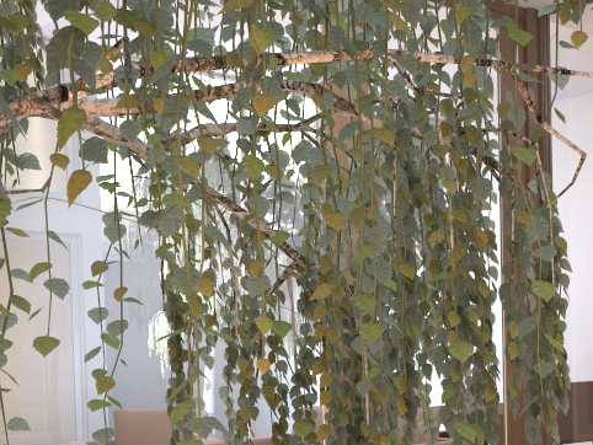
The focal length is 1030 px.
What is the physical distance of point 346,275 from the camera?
4.22 m

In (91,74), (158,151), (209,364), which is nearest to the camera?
(91,74)

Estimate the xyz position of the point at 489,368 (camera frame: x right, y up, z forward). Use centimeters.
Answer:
(25, -20, 147)

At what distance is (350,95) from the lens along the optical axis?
1902mm

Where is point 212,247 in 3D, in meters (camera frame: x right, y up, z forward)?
(-0.13, -0.04, 1.84)

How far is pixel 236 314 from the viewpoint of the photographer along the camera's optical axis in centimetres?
170

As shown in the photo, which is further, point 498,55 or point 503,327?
point 503,327

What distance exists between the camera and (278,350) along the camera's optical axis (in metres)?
1.76

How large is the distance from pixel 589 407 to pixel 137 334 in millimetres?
1915

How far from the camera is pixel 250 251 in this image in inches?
73.5

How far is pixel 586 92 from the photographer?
15.3 feet

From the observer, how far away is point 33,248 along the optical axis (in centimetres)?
363

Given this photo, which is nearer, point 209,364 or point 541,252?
point 541,252

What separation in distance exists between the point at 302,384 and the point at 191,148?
7.72 feet

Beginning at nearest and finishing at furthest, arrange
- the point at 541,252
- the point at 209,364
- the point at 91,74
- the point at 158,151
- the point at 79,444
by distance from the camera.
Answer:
the point at 91,74 < the point at 541,252 < the point at 158,151 < the point at 209,364 < the point at 79,444

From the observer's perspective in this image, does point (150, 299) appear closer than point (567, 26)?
Yes

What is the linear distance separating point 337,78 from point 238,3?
453 mm

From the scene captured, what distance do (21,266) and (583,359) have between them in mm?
2231

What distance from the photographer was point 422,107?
127 centimetres

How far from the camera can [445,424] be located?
4.72 feet

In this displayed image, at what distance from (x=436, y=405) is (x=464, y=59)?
3826 millimetres

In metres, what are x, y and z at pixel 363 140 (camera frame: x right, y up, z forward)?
(0.06, 0.08, 1.08)

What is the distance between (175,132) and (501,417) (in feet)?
9.65
